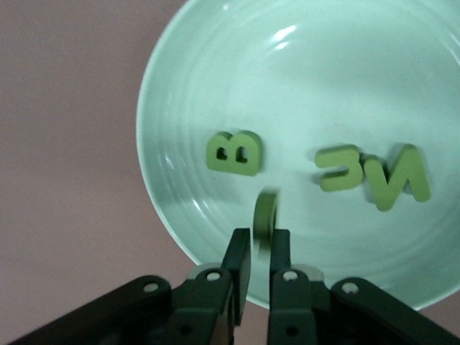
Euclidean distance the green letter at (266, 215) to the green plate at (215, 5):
10.2 cm
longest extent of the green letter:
2.6 cm
